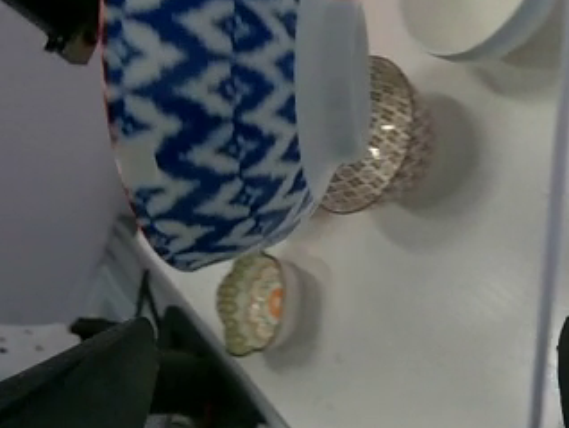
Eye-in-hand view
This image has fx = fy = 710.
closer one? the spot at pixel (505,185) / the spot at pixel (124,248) spot at pixel (505,185)
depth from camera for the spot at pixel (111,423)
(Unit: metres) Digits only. 0.130
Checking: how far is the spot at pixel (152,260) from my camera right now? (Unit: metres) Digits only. 0.848
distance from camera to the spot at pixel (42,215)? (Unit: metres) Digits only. 0.887
